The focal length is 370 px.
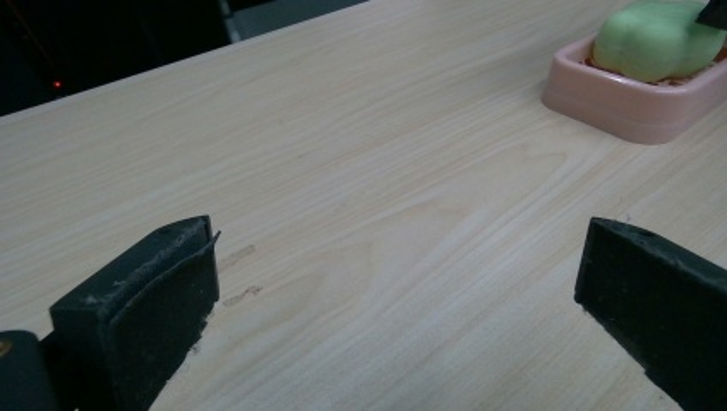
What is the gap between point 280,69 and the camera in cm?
36.0

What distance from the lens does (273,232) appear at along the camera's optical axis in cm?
20.8

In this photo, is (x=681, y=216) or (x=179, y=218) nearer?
(x=681, y=216)

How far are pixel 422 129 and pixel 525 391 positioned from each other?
6.95 inches

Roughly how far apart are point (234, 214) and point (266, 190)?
0.082 ft

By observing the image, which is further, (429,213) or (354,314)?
(429,213)

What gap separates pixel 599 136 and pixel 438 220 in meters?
0.127

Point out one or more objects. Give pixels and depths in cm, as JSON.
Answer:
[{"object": "dish", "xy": [635, 98], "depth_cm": 21.7}]

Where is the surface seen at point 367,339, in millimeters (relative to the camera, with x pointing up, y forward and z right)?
(-57, 158, 2)

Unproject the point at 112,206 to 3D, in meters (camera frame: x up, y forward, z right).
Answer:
(0.000, 0.240, -0.163)

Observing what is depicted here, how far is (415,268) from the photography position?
0.595 feet

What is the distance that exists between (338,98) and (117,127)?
7.46 inches

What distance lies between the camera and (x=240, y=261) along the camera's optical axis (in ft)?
0.644

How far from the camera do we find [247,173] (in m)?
0.248

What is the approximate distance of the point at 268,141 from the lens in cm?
27.3

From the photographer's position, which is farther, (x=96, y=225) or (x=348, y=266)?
(x=96, y=225)

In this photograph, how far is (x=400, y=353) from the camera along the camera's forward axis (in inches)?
6.01

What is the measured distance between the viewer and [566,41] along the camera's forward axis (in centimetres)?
33.7
